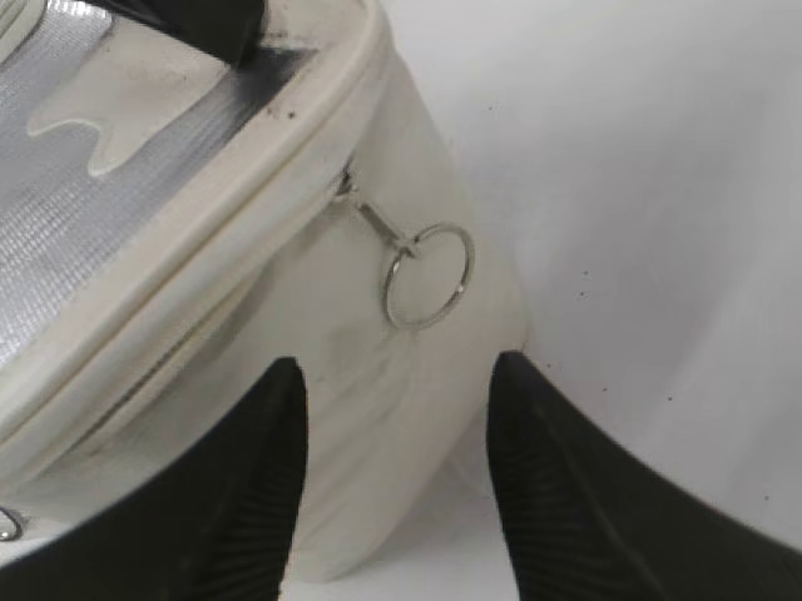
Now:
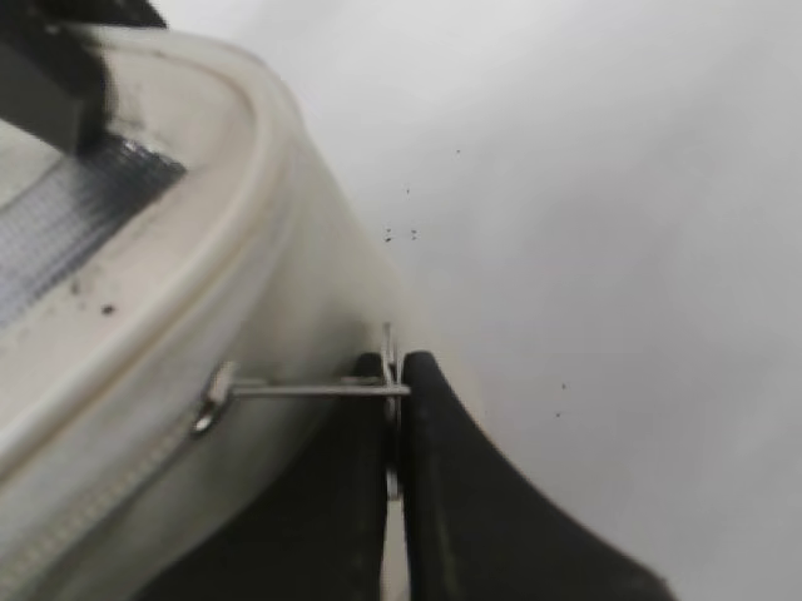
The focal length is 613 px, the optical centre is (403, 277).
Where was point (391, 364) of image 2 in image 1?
on the gripper
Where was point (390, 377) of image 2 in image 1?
on the gripper
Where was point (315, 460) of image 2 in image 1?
on the gripper
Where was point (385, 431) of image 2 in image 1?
on the gripper
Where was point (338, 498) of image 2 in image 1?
on the gripper
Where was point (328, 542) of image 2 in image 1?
on the gripper
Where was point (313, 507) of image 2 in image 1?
on the gripper
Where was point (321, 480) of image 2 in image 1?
on the gripper
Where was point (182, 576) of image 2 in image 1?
on the gripper
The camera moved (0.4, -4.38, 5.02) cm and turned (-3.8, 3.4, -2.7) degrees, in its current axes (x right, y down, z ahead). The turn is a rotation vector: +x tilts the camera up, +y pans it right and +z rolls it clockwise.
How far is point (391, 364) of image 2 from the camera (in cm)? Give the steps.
Match in image 1: it moves with the camera, so can't triangulate
Estimated depth ≈ 11.2 cm
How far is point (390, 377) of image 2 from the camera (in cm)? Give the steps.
Match in image 1: it moves with the camera, so can't triangulate
Estimated depth ≈ 10.7 cm
